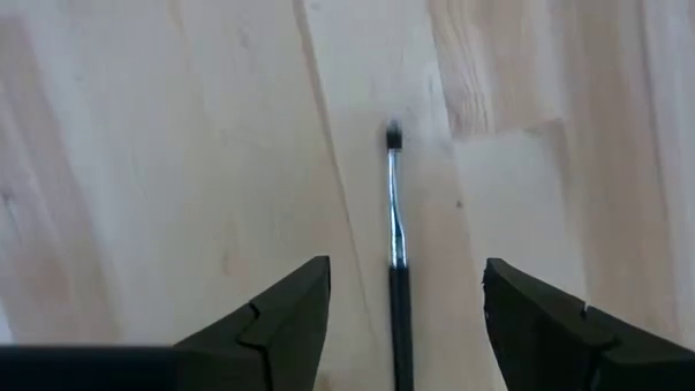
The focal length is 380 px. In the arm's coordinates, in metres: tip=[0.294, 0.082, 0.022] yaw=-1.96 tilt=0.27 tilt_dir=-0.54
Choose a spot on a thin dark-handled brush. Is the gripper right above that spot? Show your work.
Thin dark-handled brush: pixel (395, 231)
Going straight down, the gripper lands at: (392, 248)
Offset right in the picture ~ 0.001 m
Offset up in the picture ~ 0.007 m
Picture right, in the arm's axes = (cos(yaw), sin(yaw)) = (cos(-1.96), sin(-1.96)) = (-0.379, -0.925)
Picture up, in the arm's axes = (-sin(yaw), cos(yaw)) = (0.925, -0.379)
Move = offset right * picture right + offset up * picture up = 0.001 * (-0.379, -0.925) + 0.007 * (0.925, -0.379) = (0.006, -0.004) m
New position = tip + move = (0.294, 0.082) + (0.006, -0.004) = (0.300, 0.078) m
Length of the move = sqrt(0.006**2 + (-0.004)**2) = 0.007 m
Lined up (within 0.02 m)? 0.007 < 0.02, so yes
